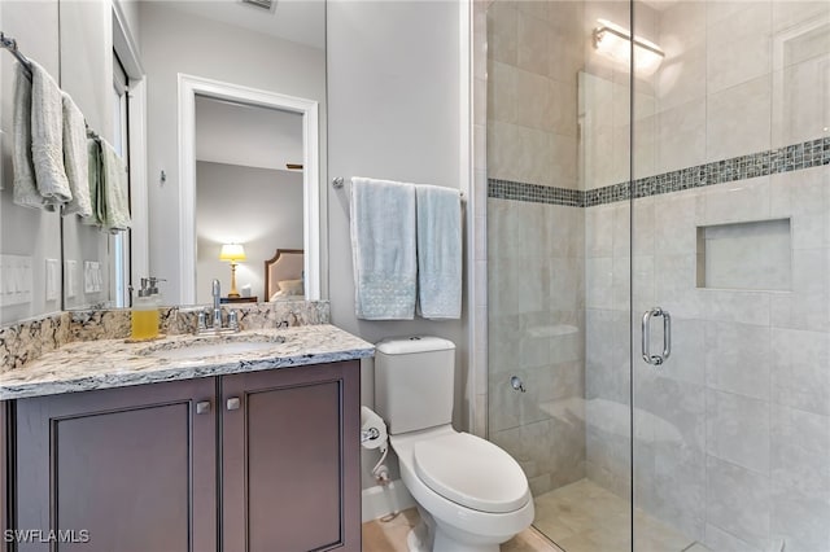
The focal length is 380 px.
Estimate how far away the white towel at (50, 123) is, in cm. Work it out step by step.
Edges: (40, 65), (54, 204)
Physical span ≈ 34.1 cm
Span in the image = sqrt((54 - 40)^2 + (204 - 65)^2) = 140 px
Depth = focal length * physical span / span in the image = 380 * 34.1 / 140 = 92.6 cm
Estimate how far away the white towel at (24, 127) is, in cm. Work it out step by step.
Edges: (16, 63), (32, 208)
Physical span ≈ 34.9 cm
Span in the image = sqrt((32 - 16)^2 + (208 - 63)^2) = 146 px
Depth = focal length * physical span / span in the image = 380 * 34.9 / 146 = 90.8 cm
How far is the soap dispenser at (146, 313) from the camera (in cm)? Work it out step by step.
Edges: (147, 277), (143, 341)
Physical span ≈ 21.9 cm
Span in the image = sqrt((147 - 143)^2 + (341 - 277)^2) = 64 px
Depth = focal length * physical span / span in the image = 380 * 21.9 / 64 = 130.0 cm
